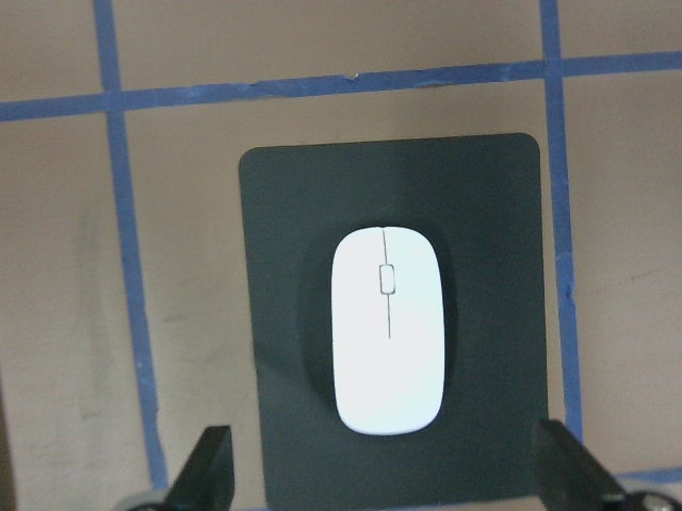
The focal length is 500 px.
* **the spot at column 578, row 355 camera distance (meters):** 0.28
* **3D distance between the spot at column 223, row 234 and the spot at column 578, row 355 (meters):** 0.21
* **the spot at column 223, row 234 camera distance (meters):** 0.26
* **dist the spot at column 62, row 92 to the spot at column 319, row 97 (meters):** 0.13
* **camera-to-spot at column 62, row 92 distance (meters):** 0.26
